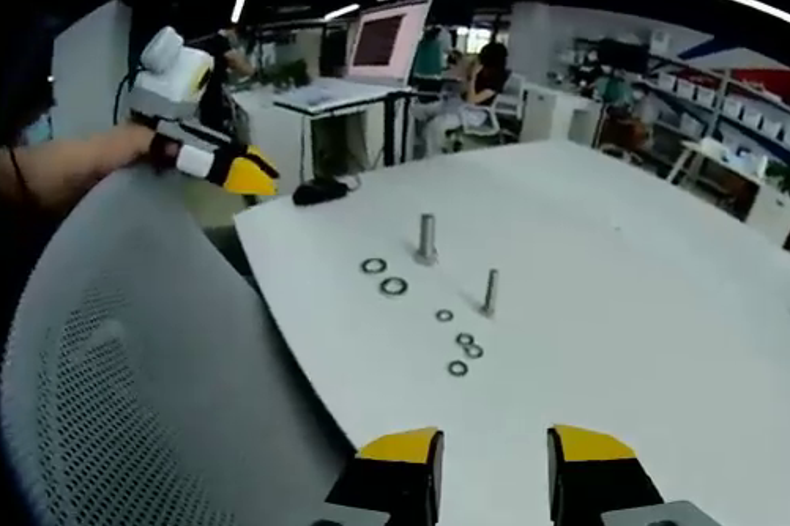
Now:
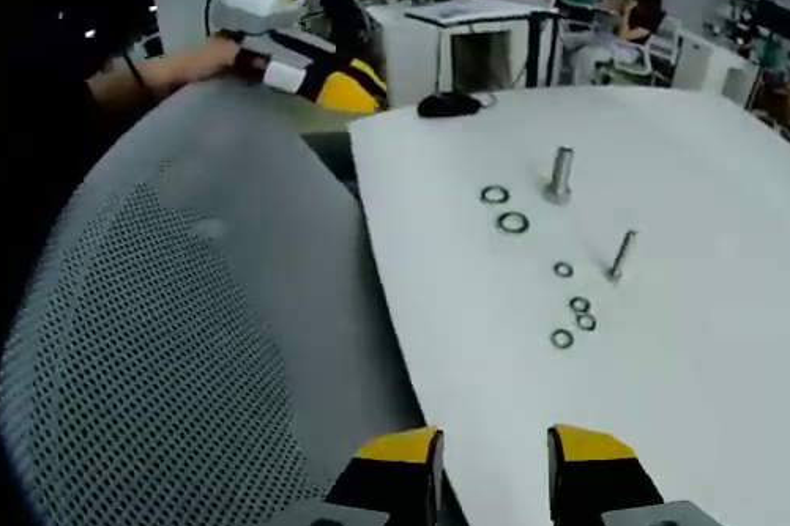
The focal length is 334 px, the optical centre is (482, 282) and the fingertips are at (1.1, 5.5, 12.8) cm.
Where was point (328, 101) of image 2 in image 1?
[234, 185]
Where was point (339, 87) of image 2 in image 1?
[243, 171]
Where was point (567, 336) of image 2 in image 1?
[462, 365]
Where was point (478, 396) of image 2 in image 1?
[400, 427]
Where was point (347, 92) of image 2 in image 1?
[250, 175]
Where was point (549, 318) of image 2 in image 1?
[441, 355]
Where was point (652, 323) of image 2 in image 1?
[530, 341]
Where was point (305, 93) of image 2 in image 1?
[213, 178]
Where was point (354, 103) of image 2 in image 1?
[256, 186]
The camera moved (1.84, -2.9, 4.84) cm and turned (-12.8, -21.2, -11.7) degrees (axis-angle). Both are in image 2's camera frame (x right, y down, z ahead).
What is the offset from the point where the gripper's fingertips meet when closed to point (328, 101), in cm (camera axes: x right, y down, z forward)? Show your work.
In image 1: (234, 185)
Lens distortion: too large to triangulate
Depth ≈ 21.8 cm
Right of the camera ≈ -12.3 cm
Down from the camera ≈ -14.5 cm
Offset = (right, down, depth) - fingertips = (-12.3, -14.5, 21.8) - (1.1, 5.5, 12.8) = (-13.4, -20.0, 9.0) cm
If I closed now, would that point be between the fingertips? no
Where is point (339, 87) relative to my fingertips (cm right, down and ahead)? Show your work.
In image 1: (243, 171)
Lens distortion: too large to triangulate
Depth ≈ 21.1 cm
Right of the camera ≈ -11.2 cm
Down from the camera ≈ -15.3 cm
Offset = (right, down, depth) - fingertips = (-11.2, -15.3, 21.1) - (1.1, 5.5, 12.8) = (-12.3, -20.8, 8.3) cm
If I closed now, would that point be between the fingertips? no
